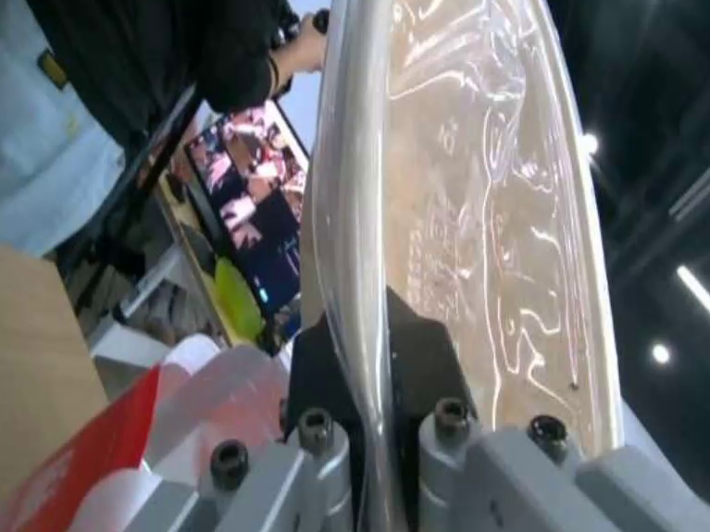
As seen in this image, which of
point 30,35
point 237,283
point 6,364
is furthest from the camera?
point 237,283

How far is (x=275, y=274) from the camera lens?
1535mm

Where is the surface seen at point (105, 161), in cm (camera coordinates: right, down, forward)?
(-50.6, -16.0, 88.6)

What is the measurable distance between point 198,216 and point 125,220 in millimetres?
383

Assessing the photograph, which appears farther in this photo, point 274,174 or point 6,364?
point 274,174

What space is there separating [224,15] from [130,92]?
0.714 feet

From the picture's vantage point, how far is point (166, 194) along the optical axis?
1.54 meters

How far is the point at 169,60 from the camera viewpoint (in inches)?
34.96

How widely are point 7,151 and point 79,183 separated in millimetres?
124

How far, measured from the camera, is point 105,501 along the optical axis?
20.3cm

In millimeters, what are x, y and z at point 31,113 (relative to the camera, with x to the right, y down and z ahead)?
(-574, -205, 766)

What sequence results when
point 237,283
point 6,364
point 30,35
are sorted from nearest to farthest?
point 6,364
point 30,35
point 237,283

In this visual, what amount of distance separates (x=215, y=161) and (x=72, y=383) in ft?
3.73

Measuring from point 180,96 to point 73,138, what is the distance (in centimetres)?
29.1

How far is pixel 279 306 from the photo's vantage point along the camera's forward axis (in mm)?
1499

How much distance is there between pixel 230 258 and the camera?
1575 millimetres

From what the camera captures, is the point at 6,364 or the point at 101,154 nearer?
the point at 6,364

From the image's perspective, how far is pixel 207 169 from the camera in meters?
1.67

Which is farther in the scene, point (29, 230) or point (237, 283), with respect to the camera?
point (237, 283)

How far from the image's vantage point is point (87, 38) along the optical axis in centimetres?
78.7

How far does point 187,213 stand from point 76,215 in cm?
75.3

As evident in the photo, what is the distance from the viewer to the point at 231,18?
83.3 centimetres

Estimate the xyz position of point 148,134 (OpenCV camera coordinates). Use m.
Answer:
(-0.489, -0.235, 1.047)
